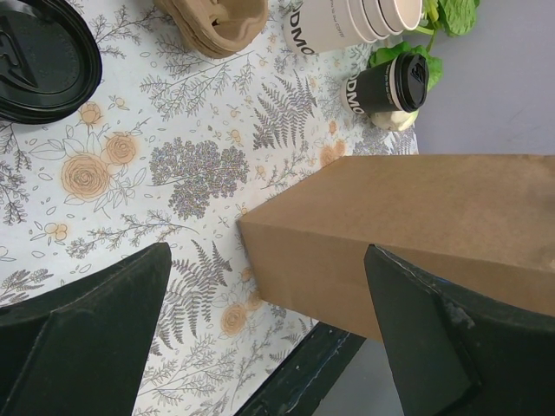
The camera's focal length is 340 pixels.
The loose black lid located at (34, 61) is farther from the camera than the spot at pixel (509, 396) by 173 millimetres.
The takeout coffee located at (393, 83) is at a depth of 498 millimetres.
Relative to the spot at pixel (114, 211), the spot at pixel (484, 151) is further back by 458 millimetres.
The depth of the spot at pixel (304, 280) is 378 millimetres.
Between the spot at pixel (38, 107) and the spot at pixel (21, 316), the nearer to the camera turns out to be the spot at pixel (21, 316).
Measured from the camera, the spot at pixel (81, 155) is 293 millimetres away.
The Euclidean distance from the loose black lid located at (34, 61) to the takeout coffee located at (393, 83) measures 442 millimetres.
